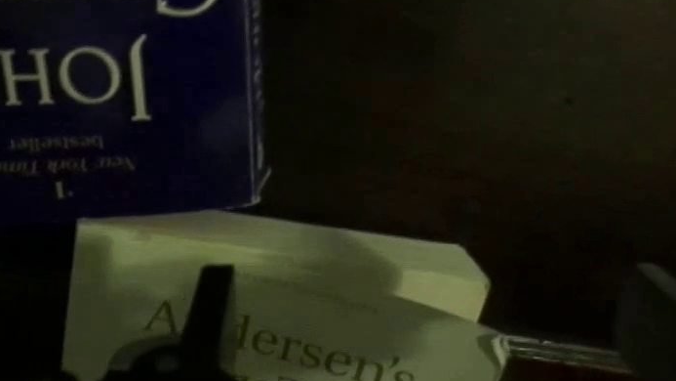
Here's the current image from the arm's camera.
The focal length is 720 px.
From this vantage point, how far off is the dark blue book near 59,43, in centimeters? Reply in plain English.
Seen from the camera, the dark blue book near 59,43 lies at a depth of 17.9 centimeters.
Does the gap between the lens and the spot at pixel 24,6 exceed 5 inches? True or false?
True
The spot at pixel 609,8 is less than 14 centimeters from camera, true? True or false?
False
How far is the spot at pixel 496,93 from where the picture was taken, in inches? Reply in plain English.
From the viewpoint of this photo, the spot at pixel 496,93 is 9.0 inches away.
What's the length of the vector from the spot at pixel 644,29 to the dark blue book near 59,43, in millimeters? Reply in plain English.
Straight-line distance, the spot at pixel 644,29 to the dark blue book near 59,43: 173 millimeters.
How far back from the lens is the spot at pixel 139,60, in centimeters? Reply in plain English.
In camera coordinates, the spot at pixel 139,60 has a depth of 18.4 centimeters.
